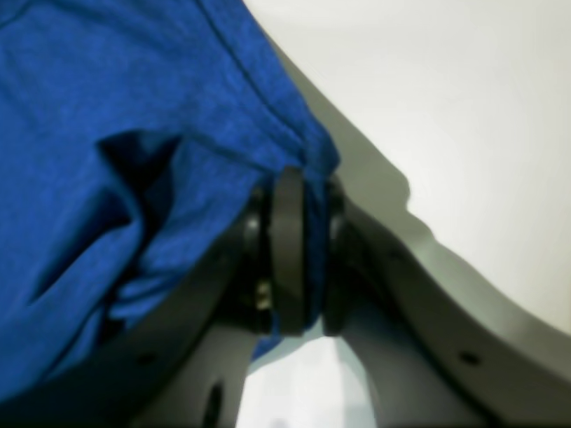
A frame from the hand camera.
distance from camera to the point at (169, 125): 14 cm.
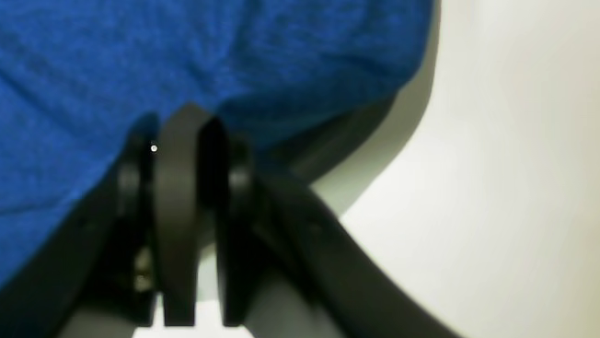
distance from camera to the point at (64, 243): 8 cm.
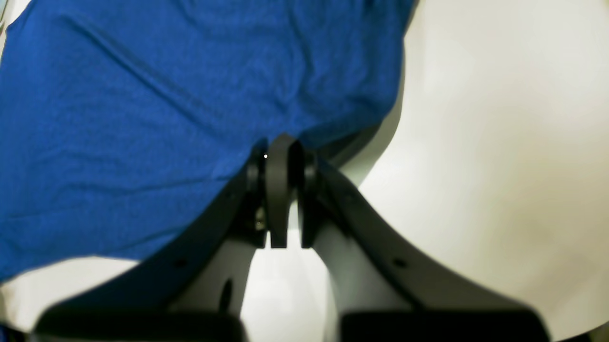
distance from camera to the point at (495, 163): 15 cm.
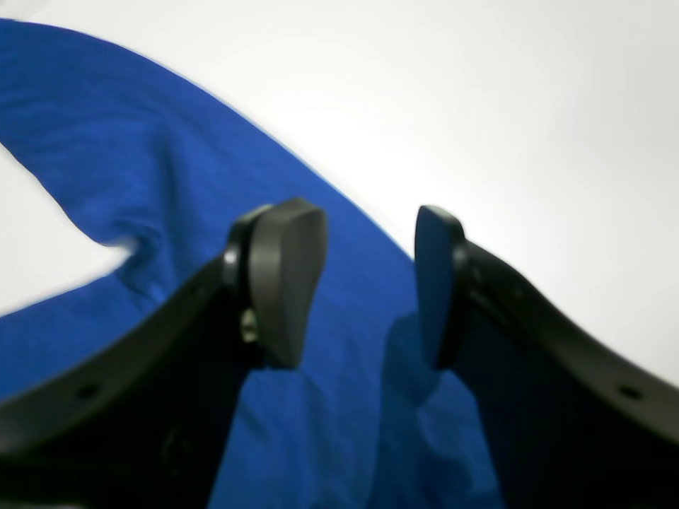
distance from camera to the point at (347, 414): 21 cm.
